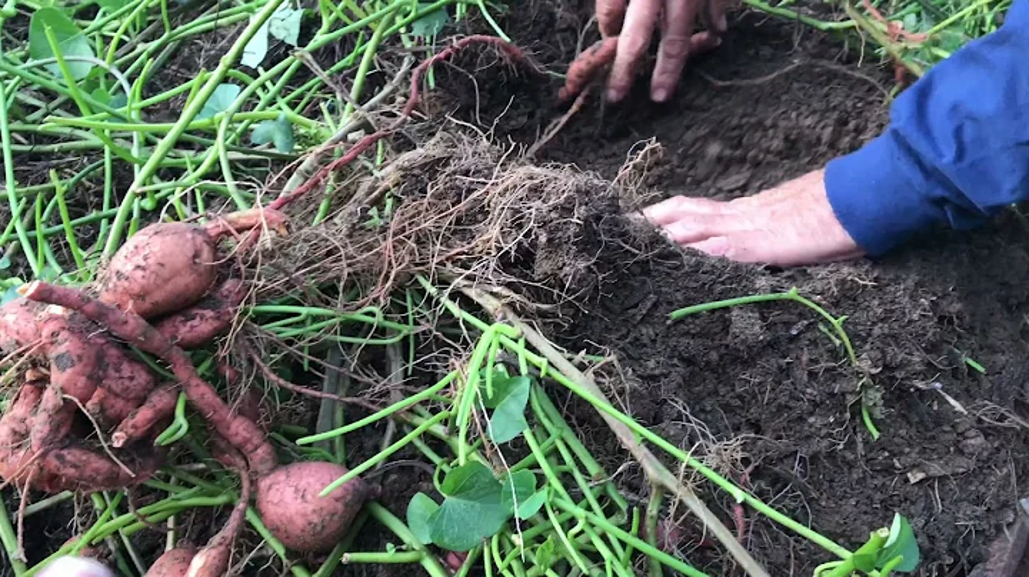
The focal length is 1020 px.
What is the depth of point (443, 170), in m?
0.818
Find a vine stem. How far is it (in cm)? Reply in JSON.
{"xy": [806, 303], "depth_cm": 80.7}
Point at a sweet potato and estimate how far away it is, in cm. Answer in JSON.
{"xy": [173, 359], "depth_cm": 69.8}
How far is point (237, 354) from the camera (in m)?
0.726
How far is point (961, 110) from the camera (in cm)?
84.3
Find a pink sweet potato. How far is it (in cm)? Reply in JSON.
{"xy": [173, 263], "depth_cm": 68.9}
